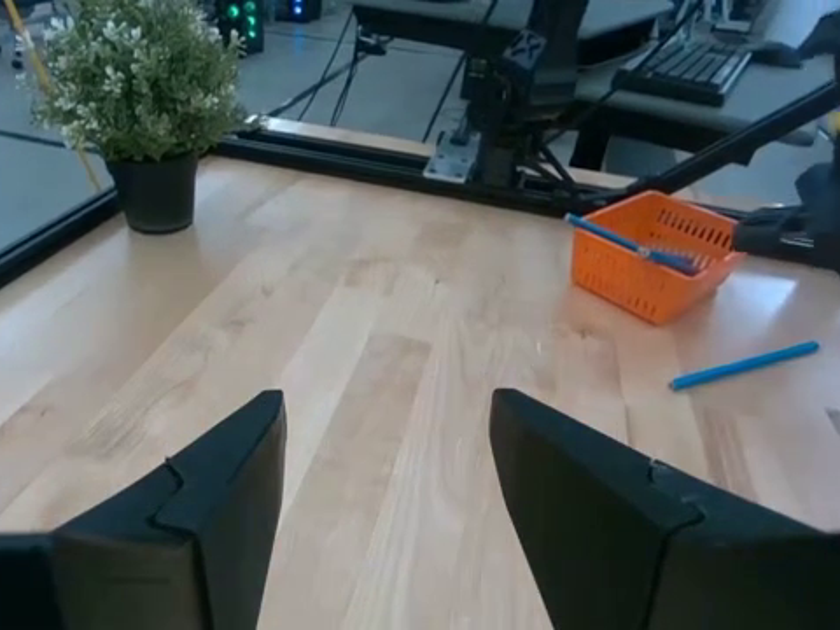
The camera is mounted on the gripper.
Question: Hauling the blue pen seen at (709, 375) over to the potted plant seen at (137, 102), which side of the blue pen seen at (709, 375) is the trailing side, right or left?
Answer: right

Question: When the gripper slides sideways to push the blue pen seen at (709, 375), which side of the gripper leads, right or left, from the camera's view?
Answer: right

